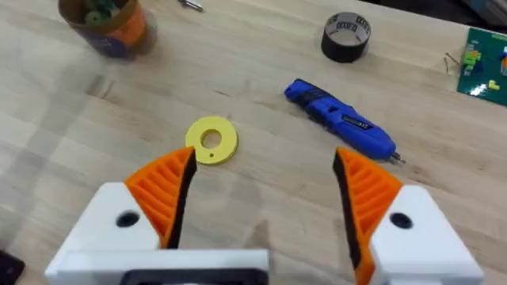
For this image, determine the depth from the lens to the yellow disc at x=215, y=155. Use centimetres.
The yellow disc at x=215, y=155 sits about 48.8 centimetres away.
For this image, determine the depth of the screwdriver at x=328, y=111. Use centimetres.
The screwdriver at x=328, y=111 sits about 48.6 centimetres away.
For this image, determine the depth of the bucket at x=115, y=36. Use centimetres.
The bucket at x=115, y=36 sits about 54.3 centimetres away.
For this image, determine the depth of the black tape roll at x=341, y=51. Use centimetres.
The black tape roll at x=341, y=51 sits about 54.5 centimetres away.
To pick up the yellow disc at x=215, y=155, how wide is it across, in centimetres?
The yellow disc at x=215, y=155: about 9.0 centimetres.
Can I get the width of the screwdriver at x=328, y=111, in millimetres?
Close to 50 millimetres.
